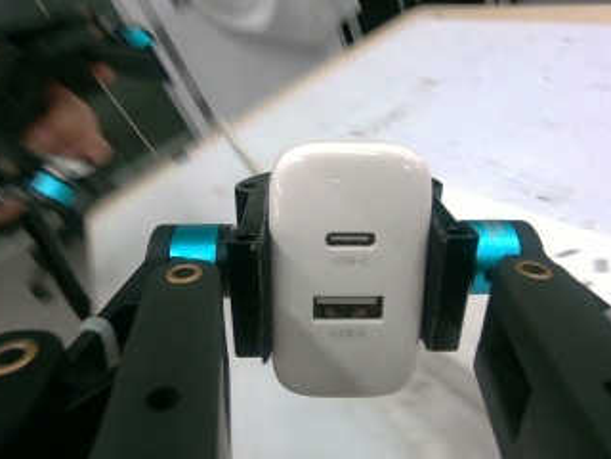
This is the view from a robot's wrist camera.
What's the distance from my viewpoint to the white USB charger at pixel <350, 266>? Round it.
4 inches

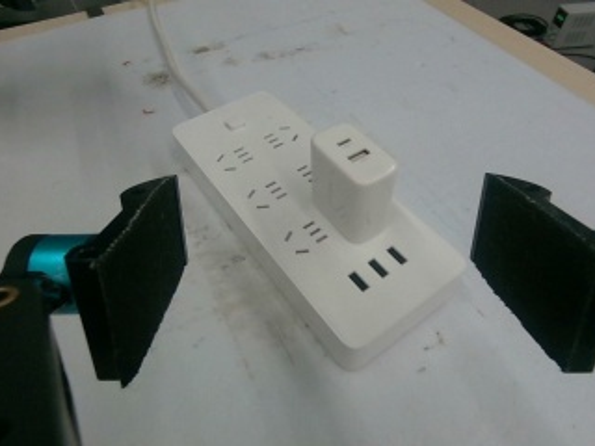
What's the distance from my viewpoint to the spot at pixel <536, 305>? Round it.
4 inches

